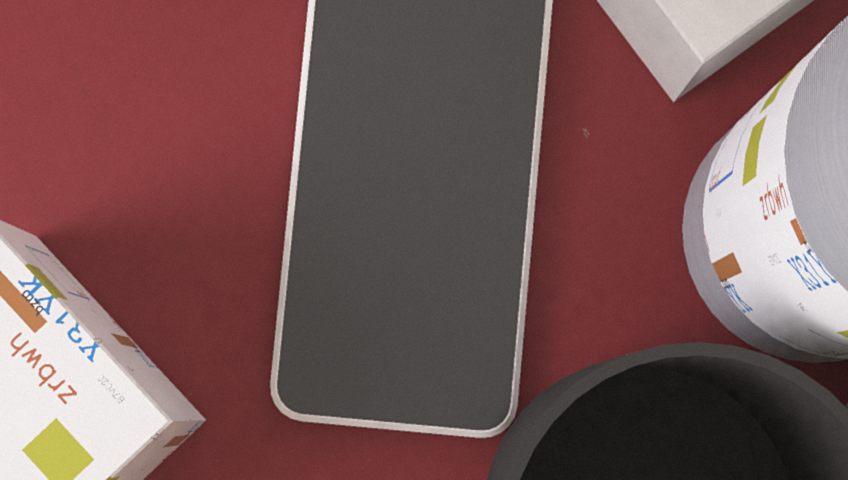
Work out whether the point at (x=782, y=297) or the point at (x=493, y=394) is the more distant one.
point at (x=493, y=394)

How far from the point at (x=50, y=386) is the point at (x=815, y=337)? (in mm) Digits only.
190

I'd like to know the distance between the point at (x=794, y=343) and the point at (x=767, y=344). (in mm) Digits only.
29

